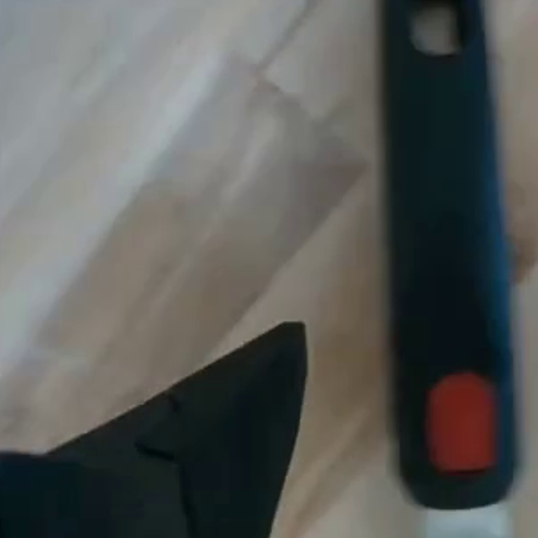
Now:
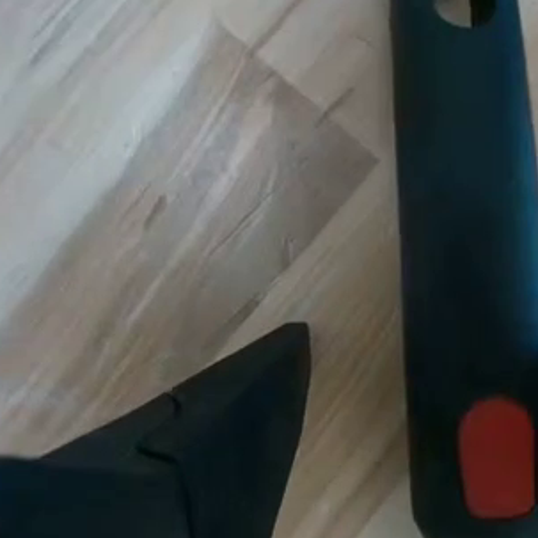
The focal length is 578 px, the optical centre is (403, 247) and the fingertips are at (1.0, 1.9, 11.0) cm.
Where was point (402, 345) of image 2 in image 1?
[388, 330]
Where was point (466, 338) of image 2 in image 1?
[438, 321]
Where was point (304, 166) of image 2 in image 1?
[305, 170]
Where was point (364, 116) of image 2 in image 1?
[358, 126]
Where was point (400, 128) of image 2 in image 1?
[385, 141]
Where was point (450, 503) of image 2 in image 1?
[420, 459]
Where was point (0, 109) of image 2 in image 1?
[48, 123]
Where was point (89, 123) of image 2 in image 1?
[120, 134]
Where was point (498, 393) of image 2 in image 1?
[465, 369]
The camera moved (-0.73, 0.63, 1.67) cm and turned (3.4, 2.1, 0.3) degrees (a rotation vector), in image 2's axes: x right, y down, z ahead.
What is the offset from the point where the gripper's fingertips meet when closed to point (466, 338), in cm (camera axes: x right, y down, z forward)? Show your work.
In image 1: (438, 321)
Lens distortion: small
With the camera's turn undone = (438, 321) rotated by (-3.4, -2.1, -0.3) degrees = (417, 356)
Disparity in x = 417 - 466 = -49 px
Pixels from centre = 417 - 403 = 14 px
Depth = (focal length * move right - pixels from centre * move ahead) / disparity = (578 * (-0.73) - 14 * 1.67) / (-49) = (-421.94 - 23.38) / (-49) = -445.32 / (-49) = 9.1 cm
Right of the camera = (x - centre x) * depth / focal length = (466 - 403) * 9.1 / 578 = 1.0 cm
Down from the camera = (y - centre y) * depth / focal length = (338 - 247) * 9.1 / 578 = 1.4 cm
Offset = (right, down, depth) - fingertips = (1.0, 1.4, 9.1) - (1.0, 1.9, 11.0) = (0.0, -0.5, -1.9) cm
Between the fingers? maybe
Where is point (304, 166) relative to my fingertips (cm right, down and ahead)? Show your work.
In image 1: (305, 170)
Lens distortion: small
With the camera's turn undone = (305, 170) rotated by (-3.4, -2.1, -0.3) degrees = (283, 205)
Disparity in y = 205 - 166 = 39 px
Pixels from centre = 205 - 247 = -42 px
Depth = (focal length * move down - pixels from centre * move ahead) / disparity = (578 * 0.63 - (-42) * 1.67) / 39 = (364.14 - (-70.14)) / 39 = 434.28 / 39 = 11.1 cm
Right of the camera = (x - centre x) * depth / focal length = (304 - 403) * 11.1 / 578 = -1.9 cm
Down from the camera = (y - centre y) * depth / focal length = (166 - 247) * 11.1 / 578 = -1.6 cm
Offset = (right, down, depth) - fingertips = (-1.9, -1.6, 11.1) - (1.0, 1.9, 11.0) = (-2.9, -3.5, 0.1) cm
Between the fingers? no
